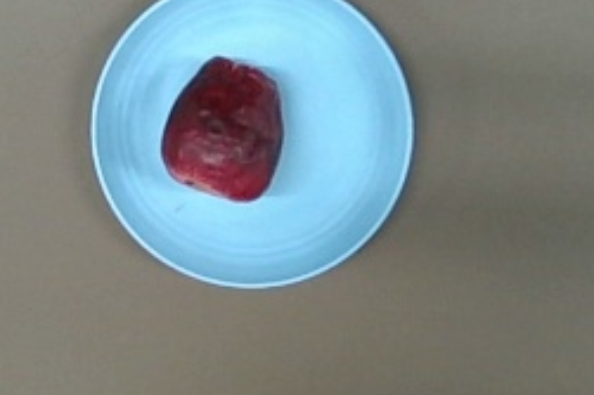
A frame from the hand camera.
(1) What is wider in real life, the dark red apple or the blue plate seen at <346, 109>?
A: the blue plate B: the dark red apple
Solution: A
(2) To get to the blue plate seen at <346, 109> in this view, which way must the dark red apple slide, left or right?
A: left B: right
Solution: B
